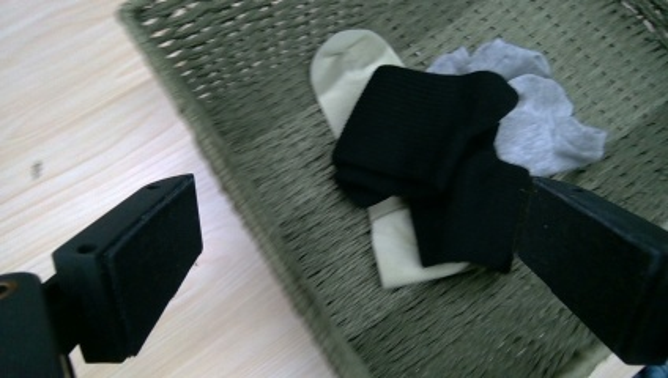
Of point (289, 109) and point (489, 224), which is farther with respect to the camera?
point (289, 109)

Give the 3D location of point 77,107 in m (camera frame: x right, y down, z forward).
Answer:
(-0.219, -0.070, 0.290)

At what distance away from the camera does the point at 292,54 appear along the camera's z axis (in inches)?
11.18

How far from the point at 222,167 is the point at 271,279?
0.13 metres

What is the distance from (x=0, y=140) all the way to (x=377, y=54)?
321 mm

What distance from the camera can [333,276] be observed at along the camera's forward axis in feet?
0.83

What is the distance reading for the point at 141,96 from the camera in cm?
29.3

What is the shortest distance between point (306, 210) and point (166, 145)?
130mm

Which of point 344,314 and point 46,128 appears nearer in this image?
point 344,314

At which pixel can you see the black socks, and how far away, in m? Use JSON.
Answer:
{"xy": [429, 148], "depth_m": 0.232}

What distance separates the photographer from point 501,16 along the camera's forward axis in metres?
0.31

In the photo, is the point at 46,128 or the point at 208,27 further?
the point at 46,128

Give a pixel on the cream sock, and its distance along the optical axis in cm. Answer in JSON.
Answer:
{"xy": [347, 63], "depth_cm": 28.6}

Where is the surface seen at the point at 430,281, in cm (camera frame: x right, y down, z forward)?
(7.2, 6.8, 25.3)

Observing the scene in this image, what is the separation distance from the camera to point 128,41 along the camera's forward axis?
1.004ft

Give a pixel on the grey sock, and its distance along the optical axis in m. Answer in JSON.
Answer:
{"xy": [536, 125], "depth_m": 0.255}

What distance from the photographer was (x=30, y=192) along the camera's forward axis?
27.1 cm

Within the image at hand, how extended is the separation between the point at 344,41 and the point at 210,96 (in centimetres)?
11.7

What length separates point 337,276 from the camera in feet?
0.83

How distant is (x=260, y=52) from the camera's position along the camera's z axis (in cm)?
26.0
